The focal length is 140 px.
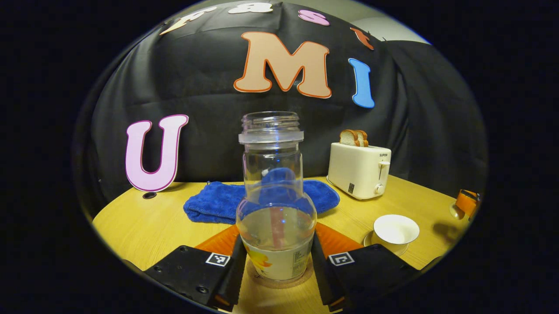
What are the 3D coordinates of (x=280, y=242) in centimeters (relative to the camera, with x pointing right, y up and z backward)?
(0.1, -6.5, -7.7)

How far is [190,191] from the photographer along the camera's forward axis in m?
0.356

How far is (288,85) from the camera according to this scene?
0.408m

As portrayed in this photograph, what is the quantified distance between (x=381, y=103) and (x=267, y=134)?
776mm

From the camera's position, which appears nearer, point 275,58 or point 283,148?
point 283,148

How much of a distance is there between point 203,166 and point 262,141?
0.424 meters

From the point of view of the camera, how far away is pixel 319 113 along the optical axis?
47.0 centimetres

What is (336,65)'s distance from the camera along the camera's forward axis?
0.438 meters

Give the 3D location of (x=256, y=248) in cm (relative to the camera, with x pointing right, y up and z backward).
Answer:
(-1.6, -7.5, -8.0)

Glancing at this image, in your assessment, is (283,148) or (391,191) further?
(391,191)

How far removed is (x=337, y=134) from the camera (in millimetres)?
507

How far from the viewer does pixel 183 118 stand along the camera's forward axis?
35.8cm

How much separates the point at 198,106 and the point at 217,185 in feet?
0.925

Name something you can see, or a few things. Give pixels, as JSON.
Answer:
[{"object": "clear uncapped glass water bottle", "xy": [274, 205]}, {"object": "white lidless teacup", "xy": [395, 230]}, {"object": "round cork coaster", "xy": [280, 284]}]

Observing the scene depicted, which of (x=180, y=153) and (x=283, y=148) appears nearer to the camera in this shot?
(x=283, y=148)

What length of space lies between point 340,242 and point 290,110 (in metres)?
0.437

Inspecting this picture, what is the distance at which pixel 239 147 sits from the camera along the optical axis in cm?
43.3

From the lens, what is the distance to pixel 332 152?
0.456 meters
